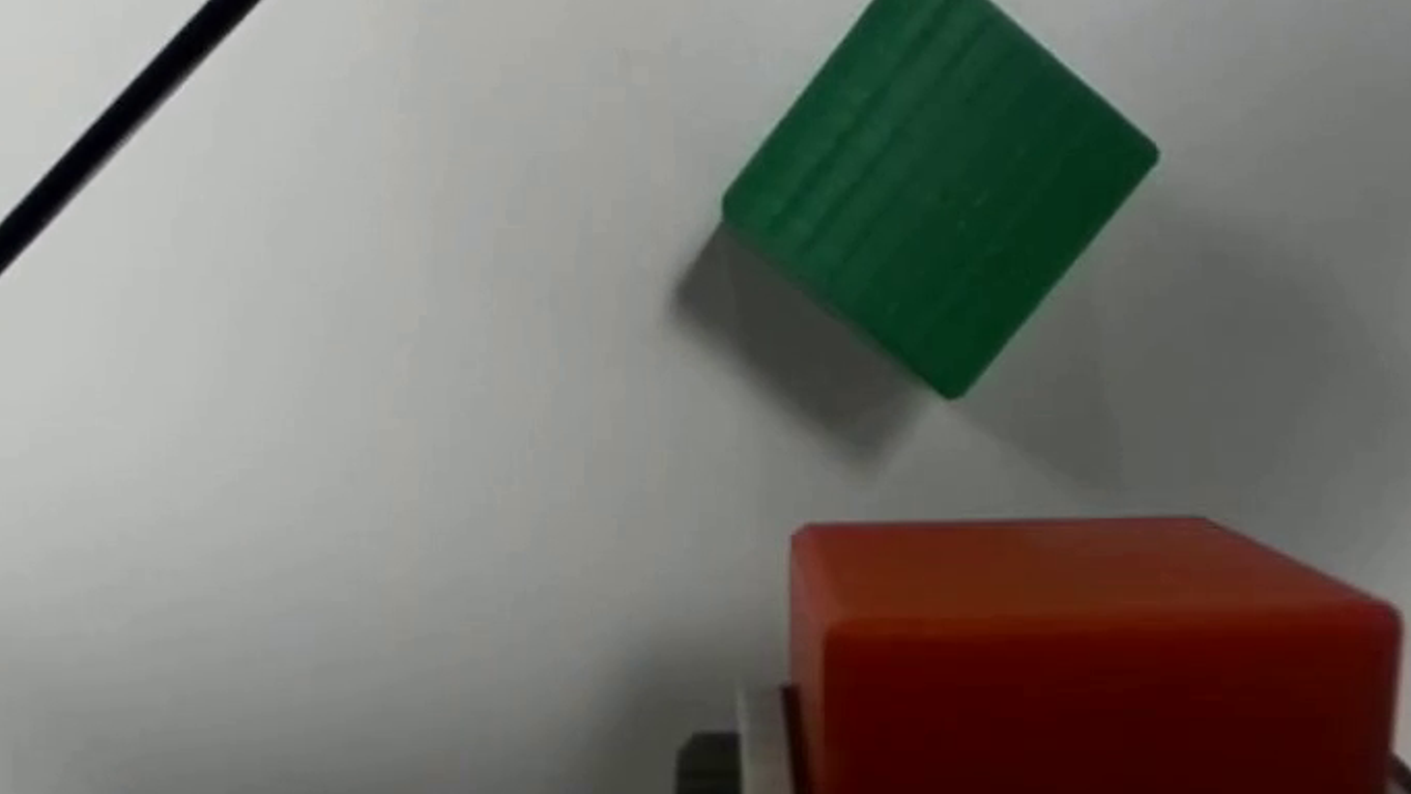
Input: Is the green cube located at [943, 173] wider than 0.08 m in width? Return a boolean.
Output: False
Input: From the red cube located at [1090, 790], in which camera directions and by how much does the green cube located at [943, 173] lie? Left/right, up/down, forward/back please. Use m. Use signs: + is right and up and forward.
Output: [-0.001, +0.083, +0.087]
